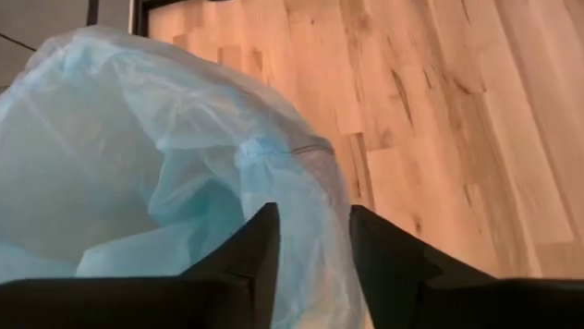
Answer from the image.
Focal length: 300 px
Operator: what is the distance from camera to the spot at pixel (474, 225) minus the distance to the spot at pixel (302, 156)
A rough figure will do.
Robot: 0.24 m
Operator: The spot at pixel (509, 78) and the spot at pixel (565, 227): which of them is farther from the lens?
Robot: the spot at pixel (509, 78)
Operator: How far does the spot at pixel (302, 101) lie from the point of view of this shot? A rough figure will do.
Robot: 0.47 m
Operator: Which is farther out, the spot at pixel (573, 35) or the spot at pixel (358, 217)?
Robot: the spot at pixel (573, 35)
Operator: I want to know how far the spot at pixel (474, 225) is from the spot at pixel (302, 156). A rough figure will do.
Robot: 0.34 m
